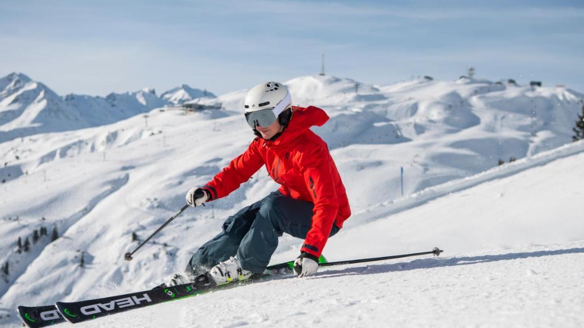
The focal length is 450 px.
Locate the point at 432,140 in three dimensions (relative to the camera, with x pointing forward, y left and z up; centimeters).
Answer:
(5555, -1760, 298)

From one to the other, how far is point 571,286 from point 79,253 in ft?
157

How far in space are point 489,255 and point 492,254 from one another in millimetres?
104

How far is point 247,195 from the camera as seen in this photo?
3444 centimetres

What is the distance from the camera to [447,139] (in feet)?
187

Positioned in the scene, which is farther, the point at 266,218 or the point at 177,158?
the point at 177,158

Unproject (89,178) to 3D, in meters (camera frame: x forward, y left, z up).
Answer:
(57.91, 26.03, -1.81)

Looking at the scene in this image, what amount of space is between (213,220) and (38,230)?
35066 millimetres

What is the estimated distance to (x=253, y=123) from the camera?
432 cm

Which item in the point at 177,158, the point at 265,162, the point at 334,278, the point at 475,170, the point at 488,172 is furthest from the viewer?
the point at 177,158

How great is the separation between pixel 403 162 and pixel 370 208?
27.5m

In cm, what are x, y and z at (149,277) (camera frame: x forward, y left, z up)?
(2939, 930, -739)

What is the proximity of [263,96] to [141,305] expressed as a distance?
2.20 metres

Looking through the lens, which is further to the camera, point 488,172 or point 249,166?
point 488,172

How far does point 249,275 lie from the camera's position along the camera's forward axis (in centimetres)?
441

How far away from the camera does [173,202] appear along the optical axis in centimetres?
3948

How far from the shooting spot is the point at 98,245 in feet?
143

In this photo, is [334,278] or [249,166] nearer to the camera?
[334,278]

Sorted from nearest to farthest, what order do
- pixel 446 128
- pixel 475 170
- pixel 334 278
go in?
1. pixel 334 278
2. pixel 475 170
3. pixel 446 128

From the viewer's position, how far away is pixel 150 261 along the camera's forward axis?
3139 centimetres

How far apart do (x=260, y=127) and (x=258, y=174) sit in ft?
107

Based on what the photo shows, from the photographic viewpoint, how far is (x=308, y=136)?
4.21 metres

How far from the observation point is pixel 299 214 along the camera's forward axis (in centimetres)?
431
